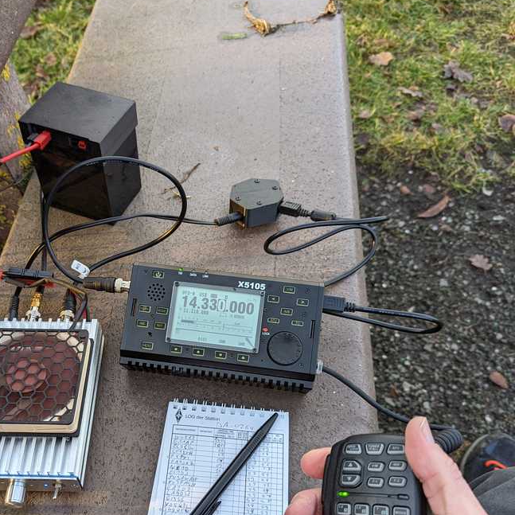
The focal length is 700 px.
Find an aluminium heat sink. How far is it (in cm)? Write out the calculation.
Pixel: (36, 445)
Opposite edges: (7, 502), (69, 325)
Size in the image = sqrt((69 - 7)**2 + (502 - 325)**2) = 188 px
Real size ~ 14.5 cm
Depth = focal length * real size / size in the image = 700 * 14.5 / 188 = 54.0 cm
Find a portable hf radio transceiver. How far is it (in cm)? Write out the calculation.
Pixel: (223, 326)
Opposite edges: (126, 315), (317, 338)
Size in the image = sqrt((317 - 126)**2 + (338 - 315)**2) = 192 px
Real size ~ 15.8 cm
Depth = focal length * real size / size in the image = 700 * 15.8 / 192 = 57.6 cm
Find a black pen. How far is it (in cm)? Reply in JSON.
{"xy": [220, 485], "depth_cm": 54.8}
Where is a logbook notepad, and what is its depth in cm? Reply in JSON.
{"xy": [240, 511], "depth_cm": 54.6}
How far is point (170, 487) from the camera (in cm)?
55.9
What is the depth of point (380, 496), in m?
0.479
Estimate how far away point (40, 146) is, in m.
0.638
